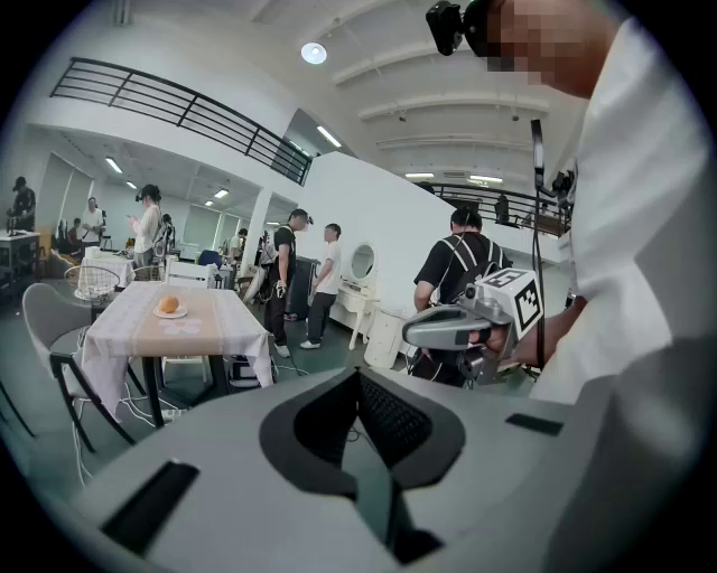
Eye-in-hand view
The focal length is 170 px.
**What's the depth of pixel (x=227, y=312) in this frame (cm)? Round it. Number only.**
74

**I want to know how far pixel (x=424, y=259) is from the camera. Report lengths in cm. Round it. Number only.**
237

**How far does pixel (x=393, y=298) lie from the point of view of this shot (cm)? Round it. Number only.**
255

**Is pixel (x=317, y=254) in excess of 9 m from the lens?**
No.

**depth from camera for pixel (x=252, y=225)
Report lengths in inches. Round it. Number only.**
126

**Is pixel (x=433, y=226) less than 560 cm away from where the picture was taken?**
Yes.

